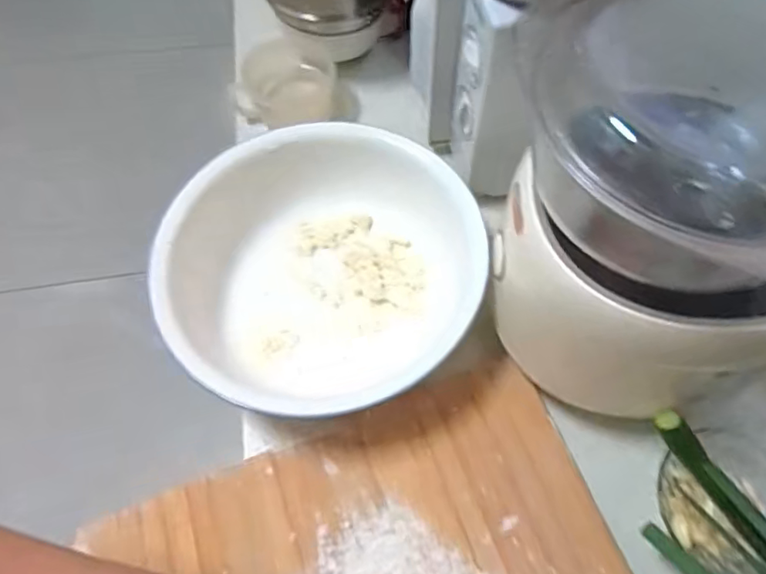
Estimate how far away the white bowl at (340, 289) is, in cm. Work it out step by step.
Endpoints: (148, 266), (491, 266)
Physical span ≈ 32.8 cm
Apparent span = 491 - 148 = 343 px
Focal length ≈ 590 px
Distance from the camera = focal length * physical span / apparent span = 590 * 32.8 / 343 = 56.4 cm
